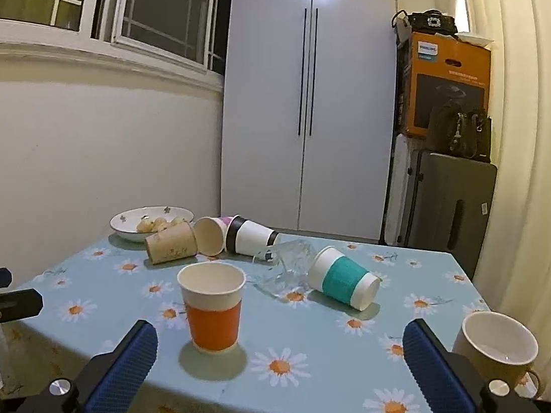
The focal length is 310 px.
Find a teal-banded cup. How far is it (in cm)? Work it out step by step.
Pixel: (336, 276)
Edges: (313, 262), (375, 295)
Apparent span = √((375 - 313)² + (295 - 262)²) = 70 px
Physical span ≈ 10.3 cm
Distance from the camera = focal length · physical span / apparent span = 310 · 10.3 / 70 = 45.6 cm
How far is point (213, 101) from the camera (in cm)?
166.3
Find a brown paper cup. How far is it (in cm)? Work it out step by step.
Pixel: (176, 242)
Edges: (167, 228), (174, 259)
Apparent span = √((174 - 167)² + (259 - 228)²) = 32 px
Physical span ≈ 5.7 cm
Distance from the camera = focal length · physical span / apparent span = 310 · 5.7 / 32 = 55.2 cm
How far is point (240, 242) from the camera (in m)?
0.570
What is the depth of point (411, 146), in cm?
139.2
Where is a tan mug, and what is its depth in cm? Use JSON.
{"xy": [503, 350], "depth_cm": 27.5}
